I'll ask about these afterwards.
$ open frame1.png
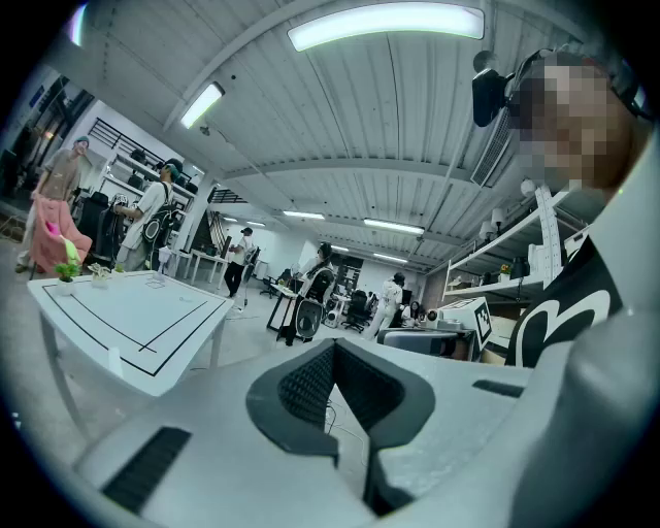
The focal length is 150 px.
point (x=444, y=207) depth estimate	2.4 m
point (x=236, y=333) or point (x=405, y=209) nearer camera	Point (x=236, y=333)
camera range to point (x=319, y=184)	3.0 m
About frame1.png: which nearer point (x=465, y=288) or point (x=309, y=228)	Point (x=465, y=288)
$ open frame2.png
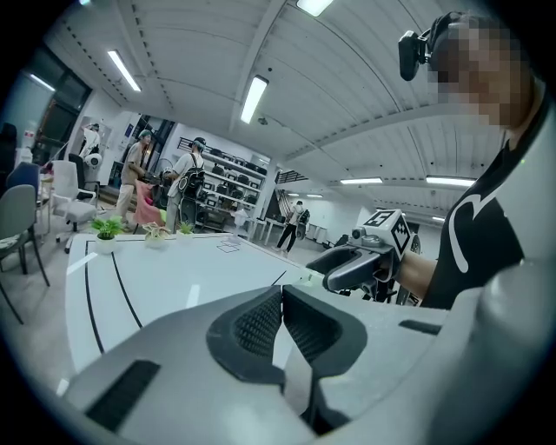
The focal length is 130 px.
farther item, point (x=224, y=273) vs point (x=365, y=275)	Point (x=224, y=273)
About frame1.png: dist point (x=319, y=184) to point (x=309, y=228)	2.2 m
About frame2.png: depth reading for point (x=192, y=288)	0.3 m
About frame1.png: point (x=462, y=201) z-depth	2.1 m
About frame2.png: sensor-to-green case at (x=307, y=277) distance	0.2 m
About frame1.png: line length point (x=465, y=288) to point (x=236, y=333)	3.4 m
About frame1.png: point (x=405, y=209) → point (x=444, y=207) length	0.8 m
